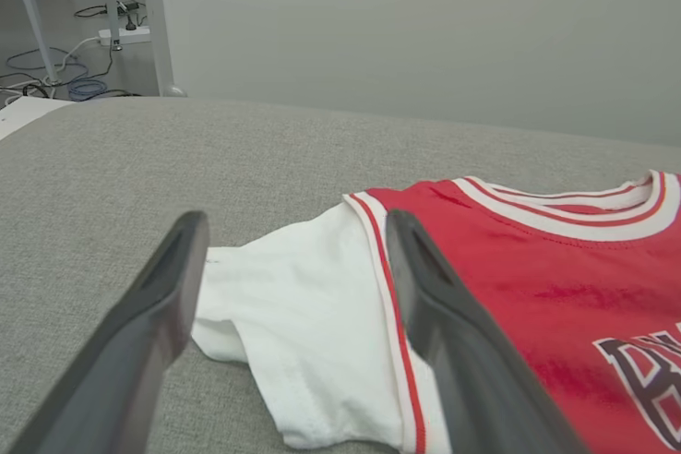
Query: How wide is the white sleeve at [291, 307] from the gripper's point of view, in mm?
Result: 85 mm.
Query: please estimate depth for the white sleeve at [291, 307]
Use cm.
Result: 22.9 cm.
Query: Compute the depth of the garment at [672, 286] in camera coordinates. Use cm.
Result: 22.8 cm.
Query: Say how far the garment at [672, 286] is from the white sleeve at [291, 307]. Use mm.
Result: 199 mm.
